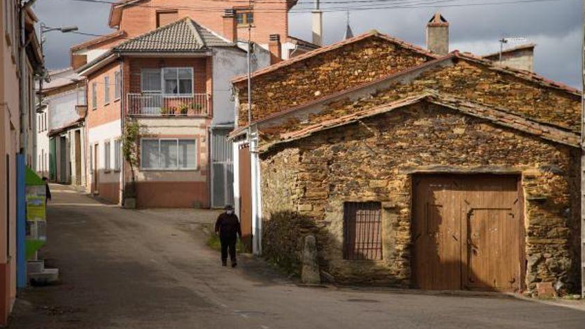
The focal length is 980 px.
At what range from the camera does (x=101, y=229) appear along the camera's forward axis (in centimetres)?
3122

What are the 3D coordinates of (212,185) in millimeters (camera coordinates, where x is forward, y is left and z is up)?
(40798, 3316, -861)

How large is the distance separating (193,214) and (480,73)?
50.9 ft

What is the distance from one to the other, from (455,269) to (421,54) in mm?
8159

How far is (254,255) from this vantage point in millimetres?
27633

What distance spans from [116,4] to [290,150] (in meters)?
29.6

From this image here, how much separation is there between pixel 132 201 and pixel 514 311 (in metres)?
25.4

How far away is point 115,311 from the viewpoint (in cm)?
1570

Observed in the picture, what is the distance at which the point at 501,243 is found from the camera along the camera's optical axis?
23.1m

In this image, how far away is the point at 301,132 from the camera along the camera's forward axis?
75.6 feet

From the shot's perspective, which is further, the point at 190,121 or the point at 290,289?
the point at 190,121

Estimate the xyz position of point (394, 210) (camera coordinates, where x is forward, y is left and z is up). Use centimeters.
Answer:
(2271, -236, -107)

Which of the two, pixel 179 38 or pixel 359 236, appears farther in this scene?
pixel 179 38

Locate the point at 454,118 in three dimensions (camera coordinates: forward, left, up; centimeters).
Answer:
(2299, -381, 107)

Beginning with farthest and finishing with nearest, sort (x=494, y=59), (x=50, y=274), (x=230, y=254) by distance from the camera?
(x=494, y=59) → (x=230, y=254) → (x=50, y=274)

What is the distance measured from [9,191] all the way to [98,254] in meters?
10.7

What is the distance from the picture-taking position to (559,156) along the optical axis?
74.6 feet

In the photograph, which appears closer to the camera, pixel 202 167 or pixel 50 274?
pixel 50 274

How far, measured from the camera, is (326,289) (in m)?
21.2

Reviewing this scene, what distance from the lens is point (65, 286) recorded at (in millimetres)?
19368

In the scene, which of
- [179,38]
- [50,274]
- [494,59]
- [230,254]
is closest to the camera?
[50,274]

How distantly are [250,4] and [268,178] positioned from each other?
2716 cm

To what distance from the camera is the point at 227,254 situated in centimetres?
2513
